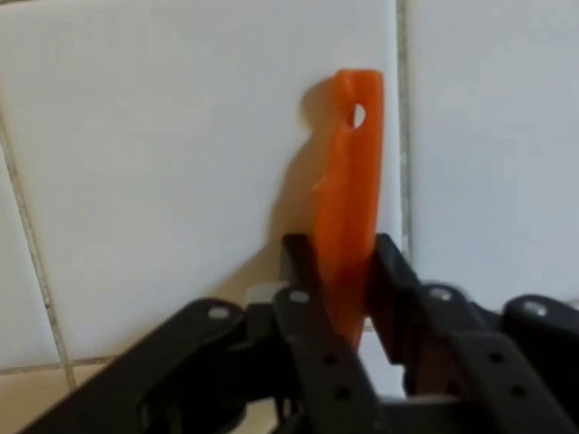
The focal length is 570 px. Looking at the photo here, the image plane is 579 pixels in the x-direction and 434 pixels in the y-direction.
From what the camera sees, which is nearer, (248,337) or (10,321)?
(248,337)

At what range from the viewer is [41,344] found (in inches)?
6.86

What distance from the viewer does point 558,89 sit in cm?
16.0

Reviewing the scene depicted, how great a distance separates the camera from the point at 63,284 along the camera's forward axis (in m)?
0.167

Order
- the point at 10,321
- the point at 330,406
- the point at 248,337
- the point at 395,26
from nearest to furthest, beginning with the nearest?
the point at 330,406 < the point at 248,337 < the point at 395,26 < the point at 10,321

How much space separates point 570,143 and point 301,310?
0.097 meters

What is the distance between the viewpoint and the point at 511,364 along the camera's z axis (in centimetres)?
10.0

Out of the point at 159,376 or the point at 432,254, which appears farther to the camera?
the point at 432,254

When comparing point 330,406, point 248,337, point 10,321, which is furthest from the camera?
point 10,321

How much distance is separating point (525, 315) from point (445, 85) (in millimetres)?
66

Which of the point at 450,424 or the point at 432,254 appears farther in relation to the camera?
the point at 432,254

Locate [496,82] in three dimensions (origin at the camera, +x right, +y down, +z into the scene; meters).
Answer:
(0.055, -0.036, 0.158)

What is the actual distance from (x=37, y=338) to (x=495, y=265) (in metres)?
0.144

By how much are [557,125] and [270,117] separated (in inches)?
3.13

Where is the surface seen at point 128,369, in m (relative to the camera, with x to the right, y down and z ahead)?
(-0.029, 0.027, 0.100)

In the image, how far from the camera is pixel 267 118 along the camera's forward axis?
0.155 m

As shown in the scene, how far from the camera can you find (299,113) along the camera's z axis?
15.6 cm

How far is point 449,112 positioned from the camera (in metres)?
0.159

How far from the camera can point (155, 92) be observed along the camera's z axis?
150mm

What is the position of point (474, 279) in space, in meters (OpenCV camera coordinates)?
(0.056, 0.019, 0.179)

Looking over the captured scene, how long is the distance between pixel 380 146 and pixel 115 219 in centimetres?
7.8

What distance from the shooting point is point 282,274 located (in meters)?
0.160

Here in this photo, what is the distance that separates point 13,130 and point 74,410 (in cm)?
9.2
